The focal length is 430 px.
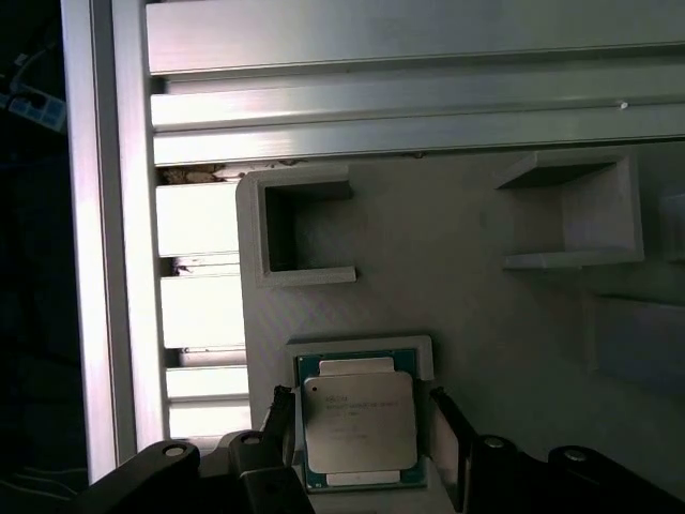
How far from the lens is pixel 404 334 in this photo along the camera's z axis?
176mm

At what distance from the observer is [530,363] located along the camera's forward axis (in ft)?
0.575

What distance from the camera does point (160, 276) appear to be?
186mm

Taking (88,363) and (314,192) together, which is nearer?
(314,192)

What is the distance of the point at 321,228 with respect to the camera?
0.582 feet

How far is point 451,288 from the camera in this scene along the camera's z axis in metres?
0.176

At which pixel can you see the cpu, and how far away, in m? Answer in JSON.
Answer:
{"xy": [356, 423], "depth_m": 0.162}

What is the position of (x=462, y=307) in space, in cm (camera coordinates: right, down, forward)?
(5.1, 1.8, 17.6)

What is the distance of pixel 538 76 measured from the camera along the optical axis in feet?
0.594

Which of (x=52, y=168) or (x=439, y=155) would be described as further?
(x=52, y=168)

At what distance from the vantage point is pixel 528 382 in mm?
175

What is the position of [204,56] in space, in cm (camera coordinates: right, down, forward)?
(-5.9, -9.1, 18.4)

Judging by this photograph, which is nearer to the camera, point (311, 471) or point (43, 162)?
point (311, 471)

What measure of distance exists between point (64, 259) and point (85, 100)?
994 mm

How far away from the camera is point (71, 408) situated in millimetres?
1018

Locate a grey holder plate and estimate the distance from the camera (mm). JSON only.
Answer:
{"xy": [451, 280], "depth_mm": 176}

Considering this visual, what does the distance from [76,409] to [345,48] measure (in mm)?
1144

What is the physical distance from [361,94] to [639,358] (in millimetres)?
147

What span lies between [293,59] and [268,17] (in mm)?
22
